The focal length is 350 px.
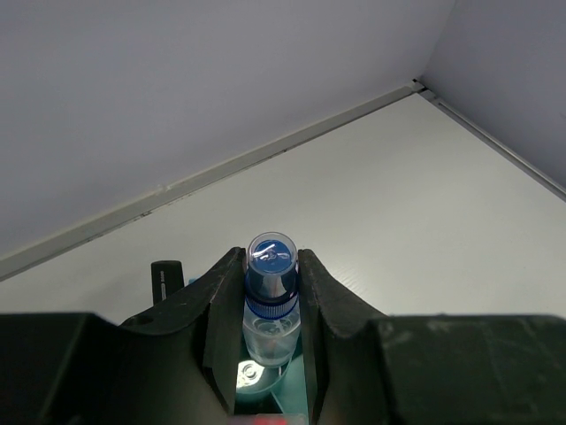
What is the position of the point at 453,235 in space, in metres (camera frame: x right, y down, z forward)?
(0.227, 0.024, 0.465)

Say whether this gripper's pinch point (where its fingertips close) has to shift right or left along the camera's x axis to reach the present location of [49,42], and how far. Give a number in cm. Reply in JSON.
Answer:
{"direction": "left", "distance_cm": 19.5}

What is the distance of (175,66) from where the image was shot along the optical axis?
0.376 metres

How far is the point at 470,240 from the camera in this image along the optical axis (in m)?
0.463

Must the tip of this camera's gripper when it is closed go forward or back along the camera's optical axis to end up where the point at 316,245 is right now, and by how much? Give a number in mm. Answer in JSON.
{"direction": "forward", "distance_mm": 288}

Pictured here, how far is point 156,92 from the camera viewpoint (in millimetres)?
383

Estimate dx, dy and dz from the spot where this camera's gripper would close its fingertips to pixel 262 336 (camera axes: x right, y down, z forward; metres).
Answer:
(-0.005, 0.038, 0.007)

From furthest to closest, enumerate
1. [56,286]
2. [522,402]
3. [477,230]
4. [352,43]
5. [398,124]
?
[398,124]
[352,43]
[477,230]
[56,286]
[522,402]

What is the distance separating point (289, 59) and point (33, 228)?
1.269ft

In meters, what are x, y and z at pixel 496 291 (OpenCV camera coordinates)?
(0.260, 0.091, 0.422)

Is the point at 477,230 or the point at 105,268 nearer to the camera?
the point at 105,268

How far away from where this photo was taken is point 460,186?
0.520 metres

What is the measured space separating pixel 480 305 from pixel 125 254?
427 millimetres

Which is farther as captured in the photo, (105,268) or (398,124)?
(398,124)

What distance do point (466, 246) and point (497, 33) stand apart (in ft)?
1.222

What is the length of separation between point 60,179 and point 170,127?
0.137 meters

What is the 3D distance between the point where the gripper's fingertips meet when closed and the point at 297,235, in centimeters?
29.5

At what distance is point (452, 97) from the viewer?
67.5 cm

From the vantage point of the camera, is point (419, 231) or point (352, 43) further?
point (352, 43)

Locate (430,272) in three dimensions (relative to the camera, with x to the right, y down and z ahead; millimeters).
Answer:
(180, 68, 429)

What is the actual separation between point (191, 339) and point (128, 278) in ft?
1.208

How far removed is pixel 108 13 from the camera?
301 mm

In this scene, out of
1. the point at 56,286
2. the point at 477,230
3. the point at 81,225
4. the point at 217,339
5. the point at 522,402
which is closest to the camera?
the point at 522,402

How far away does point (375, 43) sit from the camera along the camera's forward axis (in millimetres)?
551

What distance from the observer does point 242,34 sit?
0.397m

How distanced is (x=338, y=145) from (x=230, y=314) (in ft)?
1.566

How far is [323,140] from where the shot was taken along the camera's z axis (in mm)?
552
